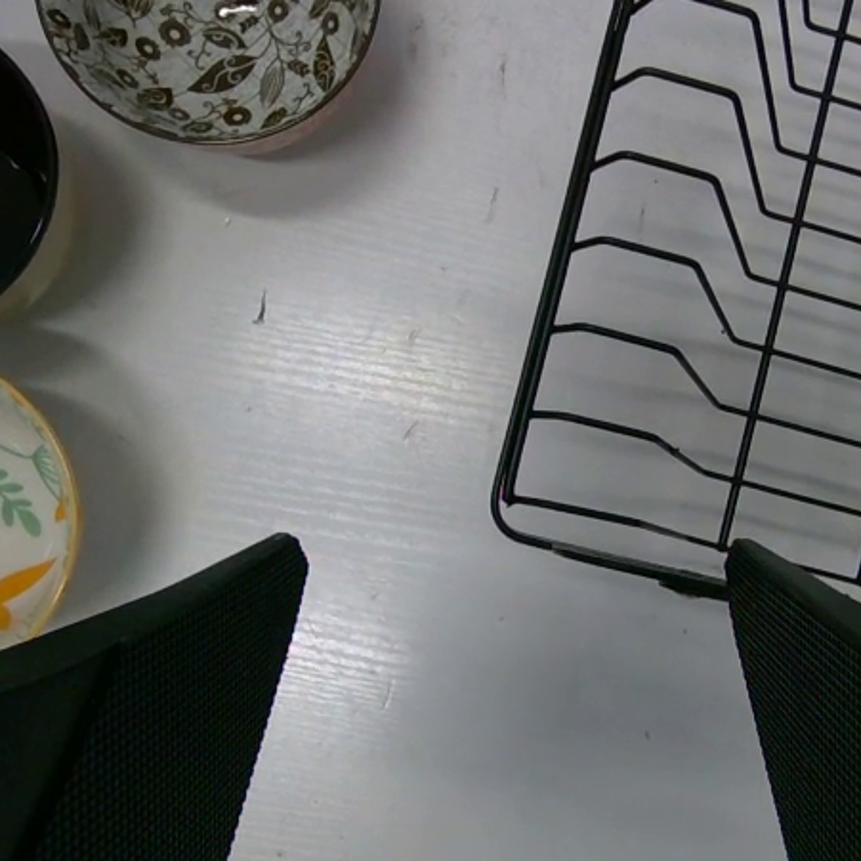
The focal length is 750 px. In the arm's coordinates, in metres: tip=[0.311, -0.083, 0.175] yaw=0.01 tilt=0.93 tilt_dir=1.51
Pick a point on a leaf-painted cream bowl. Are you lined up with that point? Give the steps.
Leaf-painted cream bowl: at (6, 520)
Where the gripper would land if lowered straight down: (490, 523)
Gap right in the picture ≈ -0.192 m
Gap up in the picture ≈ -0.001 m
Picture right, in the arm's axes = (cos(yaw), sin(yaw)) = (cos(0.01), sin(0.01)) = (1.000, 0.010)
Picture up, in the arm's axes = (-sin(yaw), cos(yaw)) = (-0.010, 1.000)
Move = gap right · picture right + gap up · picture up = -0.192 · (1.000, 0.010) + (-0.001) · (-0.010, 1.000) = (-0.192, -0.003) m
New position = tip + move = (0.311, -0.083) + (-0.192, -0.003) = (0.119, -0.086) m
Distance to move = √((-0.192)² + (-0.003)²) = 0.192 m
Lined up (within 0.02 m)? 0.192 ≥ 0.02, so no
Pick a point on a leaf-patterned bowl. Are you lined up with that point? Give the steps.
Leaf-patterned bowl: at (235, 75)
Where the gripper would land if lowered straight down: (490, 523)
Gap right in the picture ≈ -0.108 m
Gap up in the picture ≈ 0.182 m
Picture right, in the arm's axes = (cos(yaw), sin(yaw)) = (cos(0.01), sin(0.01)) = (1.000, 0.010)
Picture up, in the arm's axes = (-sin(yaw), cos(yaw)) = (-0.010, 1.000)
Move = gap right · picture right + gap up · picture up = -0.108 · (1.000, 0.010) + 0.182 · (-0.010, 1.000) = (-0.110, 0.181) m
New position = tip + move = (0.311, -0.083) + (-0.110, 0.181) = (0.201, 0.098) m
Distance to move = √((-0.110)² + 0.181²) = 0.212 m
Lined up (within 0.02 m)? 0.212 ≥ 0.02, so no
